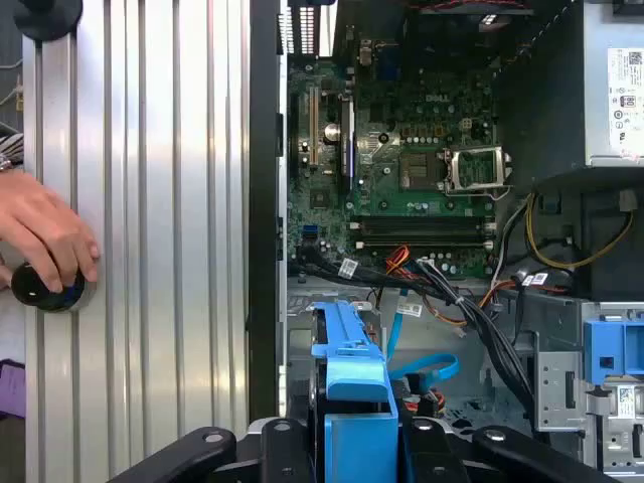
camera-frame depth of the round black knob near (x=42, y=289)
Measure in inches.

Roughly 16.0 inches from the viewpoint.

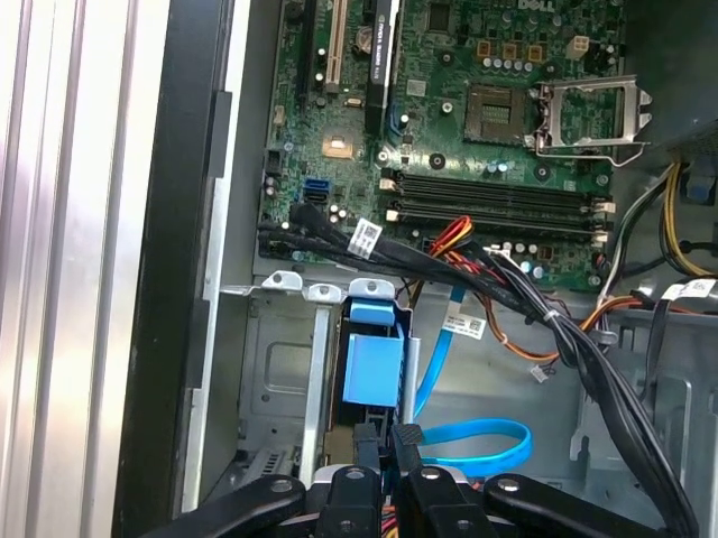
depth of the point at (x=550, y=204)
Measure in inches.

Roughly 12.1 inches from the viewpoint.

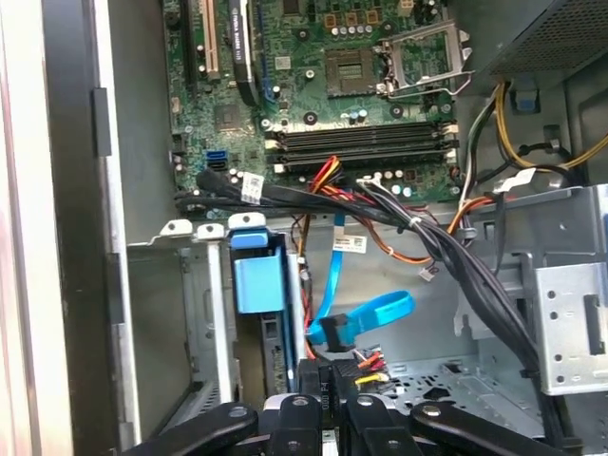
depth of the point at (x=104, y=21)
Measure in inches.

Roughly 6.9 inches from the viewpoint.

